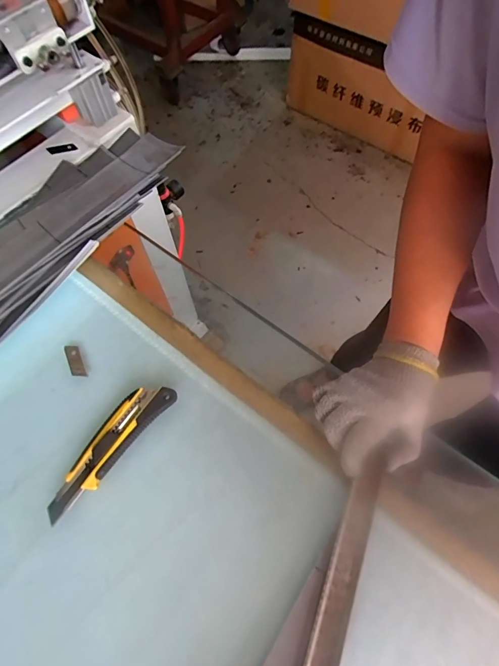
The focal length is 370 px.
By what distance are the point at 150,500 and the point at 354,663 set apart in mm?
228

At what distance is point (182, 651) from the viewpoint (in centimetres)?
32.9

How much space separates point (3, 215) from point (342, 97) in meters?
1.702

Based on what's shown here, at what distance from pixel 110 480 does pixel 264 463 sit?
0.519 feet

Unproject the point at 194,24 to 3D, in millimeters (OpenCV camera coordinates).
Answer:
(-332, -1850, 2222)

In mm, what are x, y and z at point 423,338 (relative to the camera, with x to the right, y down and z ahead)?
(178, 5, 378)

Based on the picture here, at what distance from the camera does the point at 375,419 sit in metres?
0.337

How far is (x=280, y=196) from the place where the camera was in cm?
161.9

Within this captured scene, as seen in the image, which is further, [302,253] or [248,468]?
[302,253]

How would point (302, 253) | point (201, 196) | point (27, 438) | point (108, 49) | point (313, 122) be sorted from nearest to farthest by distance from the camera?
point (27, 438), point (108, 49), point (302, 253), point (201, 196), point (313, 122)

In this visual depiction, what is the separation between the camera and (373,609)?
1.079 ft

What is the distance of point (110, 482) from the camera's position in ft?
1.231

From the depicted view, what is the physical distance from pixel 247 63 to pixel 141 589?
99.60 inches

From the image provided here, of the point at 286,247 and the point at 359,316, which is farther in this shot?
the point at 286,247

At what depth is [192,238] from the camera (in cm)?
149.4

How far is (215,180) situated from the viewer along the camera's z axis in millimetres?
1650

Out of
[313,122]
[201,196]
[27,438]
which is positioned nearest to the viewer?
[27,438]

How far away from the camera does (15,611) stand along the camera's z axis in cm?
34.6

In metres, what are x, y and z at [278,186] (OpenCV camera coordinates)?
(0.127, -0.654, 1.650)

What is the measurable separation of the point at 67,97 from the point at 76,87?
0.027 m

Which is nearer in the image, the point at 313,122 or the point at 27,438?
the point at 27,438

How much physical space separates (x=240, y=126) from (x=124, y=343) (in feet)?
5.708

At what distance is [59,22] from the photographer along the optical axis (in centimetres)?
47.1
